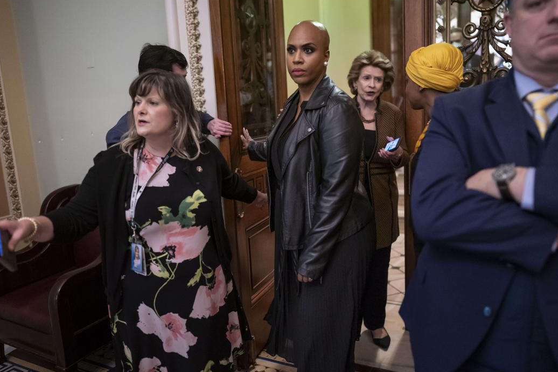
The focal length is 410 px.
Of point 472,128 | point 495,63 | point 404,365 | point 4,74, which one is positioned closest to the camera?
point 472,128

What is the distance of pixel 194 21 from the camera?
232cm

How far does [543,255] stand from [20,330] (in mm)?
2726

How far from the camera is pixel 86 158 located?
3.46 metres

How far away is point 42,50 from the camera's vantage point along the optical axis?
3.39 metres

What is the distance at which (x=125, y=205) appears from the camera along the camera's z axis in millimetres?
1639

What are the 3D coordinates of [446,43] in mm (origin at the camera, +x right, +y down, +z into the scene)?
(775, -662, 1914)

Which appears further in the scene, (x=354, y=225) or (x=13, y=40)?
(x=13, y=40)

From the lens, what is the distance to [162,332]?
1674 millimetres

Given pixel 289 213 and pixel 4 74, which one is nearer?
pixel 289 213

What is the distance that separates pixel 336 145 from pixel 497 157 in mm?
718

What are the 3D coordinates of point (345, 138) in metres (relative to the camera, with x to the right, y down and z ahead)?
(0.26, -0.19, 1.62)

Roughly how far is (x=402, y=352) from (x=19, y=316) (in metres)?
2.32

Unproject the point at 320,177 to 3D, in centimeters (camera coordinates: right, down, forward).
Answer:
(17, -3, 170)

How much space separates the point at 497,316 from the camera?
0.96 metres

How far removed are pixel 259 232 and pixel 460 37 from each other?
1583 mm

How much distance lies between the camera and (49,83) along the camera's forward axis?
343 cm

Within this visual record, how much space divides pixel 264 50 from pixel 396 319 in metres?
2.11

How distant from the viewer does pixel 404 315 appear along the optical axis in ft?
3.97

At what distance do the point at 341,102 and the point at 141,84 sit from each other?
0.80 m

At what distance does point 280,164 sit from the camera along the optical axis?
5.89ft

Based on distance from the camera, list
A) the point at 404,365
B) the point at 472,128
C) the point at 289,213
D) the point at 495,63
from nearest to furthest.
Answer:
the point at 472,128 < the point at 289,213 < the point at 495,63 < the point at 404,365

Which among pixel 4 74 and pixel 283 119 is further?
pixel 4 74
